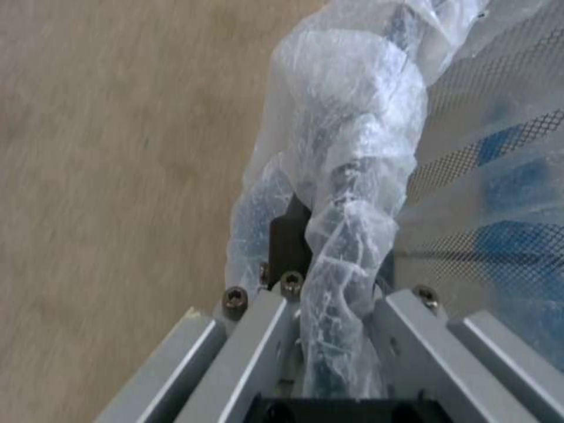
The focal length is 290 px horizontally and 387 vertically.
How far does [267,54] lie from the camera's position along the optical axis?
437 millimetres

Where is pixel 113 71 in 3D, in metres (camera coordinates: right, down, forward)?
(-0.231, -0.149, 0.393)

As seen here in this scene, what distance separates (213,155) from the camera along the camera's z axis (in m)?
0.408

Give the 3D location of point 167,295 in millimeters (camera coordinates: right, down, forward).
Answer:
(-152, 81, 382)

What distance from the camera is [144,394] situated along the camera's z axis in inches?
2.53

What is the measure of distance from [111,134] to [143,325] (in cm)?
19.6

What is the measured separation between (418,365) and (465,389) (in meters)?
0.016

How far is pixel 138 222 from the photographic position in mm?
382

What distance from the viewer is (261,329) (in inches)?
3.22

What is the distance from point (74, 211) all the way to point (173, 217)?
0.122 meters

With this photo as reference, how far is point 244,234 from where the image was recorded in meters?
0.160

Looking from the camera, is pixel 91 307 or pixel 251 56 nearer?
pixel 91 307

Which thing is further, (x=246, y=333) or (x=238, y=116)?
(x=238, y=116)

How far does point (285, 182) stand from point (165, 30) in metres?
0.364

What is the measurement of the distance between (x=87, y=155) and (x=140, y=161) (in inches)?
2.62

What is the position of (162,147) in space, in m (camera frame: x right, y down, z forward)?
(-0.164, -0.070, 0.396)

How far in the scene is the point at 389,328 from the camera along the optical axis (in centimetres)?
8.9

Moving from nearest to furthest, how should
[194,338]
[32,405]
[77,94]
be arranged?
[194,338] → [32,405] → [77,94]

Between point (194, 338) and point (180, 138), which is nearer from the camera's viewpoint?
point (194, 338)

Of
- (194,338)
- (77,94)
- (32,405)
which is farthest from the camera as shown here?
(77,94)

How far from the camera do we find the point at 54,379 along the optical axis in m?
0.346

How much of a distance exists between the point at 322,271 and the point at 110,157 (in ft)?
1.247

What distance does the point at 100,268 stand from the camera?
0.368 m
